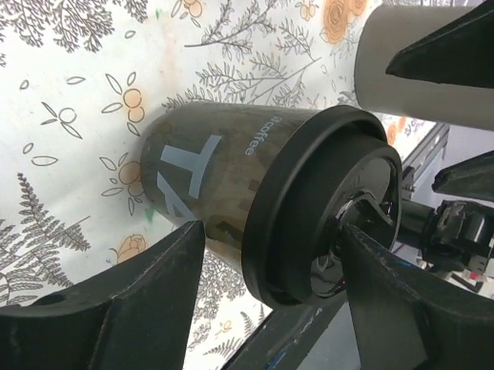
Would the test x > width / 2 evaluate to true for the grey cylindrical holder near (394, 28)?
yes

Does the grey cylindrical holder near (394, 28) appear somewhere other than left of the photo's centre?
yes

